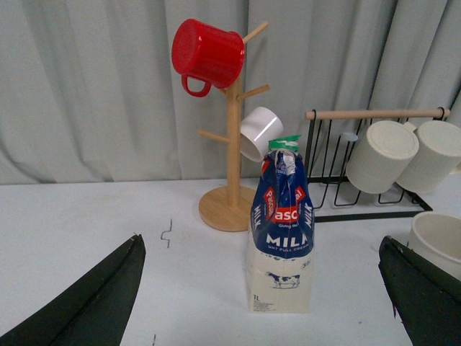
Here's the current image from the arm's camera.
- Work out the vector from the gripper's fingertips to the cup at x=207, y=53, giving x, y, z in millimetres along the camera axes x right, y down, z forward.
= [-36, -165, 231]
